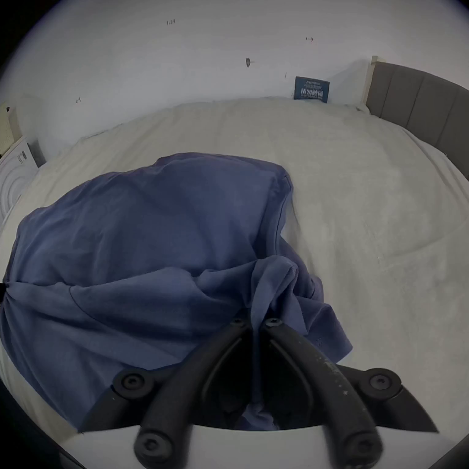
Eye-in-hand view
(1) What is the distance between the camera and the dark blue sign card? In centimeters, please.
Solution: 62.7 centimeters.
